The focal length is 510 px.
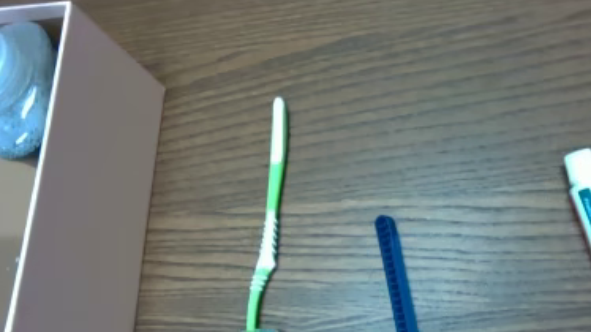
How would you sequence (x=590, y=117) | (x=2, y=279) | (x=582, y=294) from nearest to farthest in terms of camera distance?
(x=582, y=294), (x=590, y=117), (x=2, y=279)

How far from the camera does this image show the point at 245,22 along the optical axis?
0.394 meters

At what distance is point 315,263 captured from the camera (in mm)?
319

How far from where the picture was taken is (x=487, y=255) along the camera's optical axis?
0.292 metres

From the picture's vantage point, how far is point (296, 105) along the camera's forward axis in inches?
14.17

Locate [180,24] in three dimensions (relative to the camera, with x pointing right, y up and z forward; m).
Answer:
(-0.086, 0.107, 0.410)

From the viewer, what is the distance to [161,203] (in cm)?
36.3

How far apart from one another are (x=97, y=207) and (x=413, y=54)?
223 millimetres

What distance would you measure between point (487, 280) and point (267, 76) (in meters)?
0.203

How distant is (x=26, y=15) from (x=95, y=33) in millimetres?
38

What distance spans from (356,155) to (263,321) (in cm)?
12.1

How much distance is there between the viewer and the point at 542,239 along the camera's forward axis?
0.938ft

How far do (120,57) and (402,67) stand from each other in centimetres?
18.2

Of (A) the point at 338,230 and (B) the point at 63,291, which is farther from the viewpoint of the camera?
(A) the point at 338,230

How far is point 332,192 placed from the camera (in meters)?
0.331

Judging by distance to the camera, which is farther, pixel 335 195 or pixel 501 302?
pixel 335 195

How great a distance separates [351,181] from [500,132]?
0.322 feet

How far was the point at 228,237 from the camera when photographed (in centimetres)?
34.0

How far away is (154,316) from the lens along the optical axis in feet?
1.103

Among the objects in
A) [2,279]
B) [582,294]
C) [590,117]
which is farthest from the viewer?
[2,279]

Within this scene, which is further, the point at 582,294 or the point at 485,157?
the point at 485,157

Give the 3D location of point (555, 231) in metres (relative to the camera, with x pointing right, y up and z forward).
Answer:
(0.152, -0.038, 0.286)

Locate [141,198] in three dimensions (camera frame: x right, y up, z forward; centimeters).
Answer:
(-10.3, -2.3, 35.6)
